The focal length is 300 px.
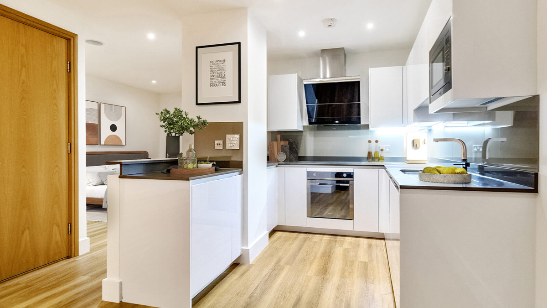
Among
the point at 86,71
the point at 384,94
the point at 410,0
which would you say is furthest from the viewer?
the point at 86,71

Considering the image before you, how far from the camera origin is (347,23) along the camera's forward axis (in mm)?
3104

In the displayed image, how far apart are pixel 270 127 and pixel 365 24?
1.66 meters

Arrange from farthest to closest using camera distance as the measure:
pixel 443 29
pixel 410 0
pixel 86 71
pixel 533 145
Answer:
pixel 86 71, pixel 410 0, pixel 443 29, pixel 533 145

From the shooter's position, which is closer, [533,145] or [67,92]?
[533,145]

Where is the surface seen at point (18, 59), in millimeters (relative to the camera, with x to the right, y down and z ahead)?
(-2120, -784, 2523)

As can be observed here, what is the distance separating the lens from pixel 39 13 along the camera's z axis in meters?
2.65

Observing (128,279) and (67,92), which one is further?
(67,92)

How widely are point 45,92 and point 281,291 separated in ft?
8.75

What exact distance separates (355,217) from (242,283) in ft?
5.56

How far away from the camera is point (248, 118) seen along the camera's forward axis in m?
2.76

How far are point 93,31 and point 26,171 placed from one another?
164 centimetres

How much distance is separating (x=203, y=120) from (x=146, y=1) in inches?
43.8

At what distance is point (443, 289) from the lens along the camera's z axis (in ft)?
5.09

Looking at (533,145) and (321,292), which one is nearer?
(533,145)

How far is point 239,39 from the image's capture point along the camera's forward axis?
9.02 ft

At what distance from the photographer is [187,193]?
1.90 meters

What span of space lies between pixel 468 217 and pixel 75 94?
11.1ft

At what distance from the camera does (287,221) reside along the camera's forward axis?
3750 mm

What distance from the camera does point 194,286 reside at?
76.4 inches

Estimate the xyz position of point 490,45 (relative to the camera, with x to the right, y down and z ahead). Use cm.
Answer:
(107, -53, 149)

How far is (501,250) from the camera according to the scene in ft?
4.90

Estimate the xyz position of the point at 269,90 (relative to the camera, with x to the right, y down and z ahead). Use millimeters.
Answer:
(-51, -839, 4020)
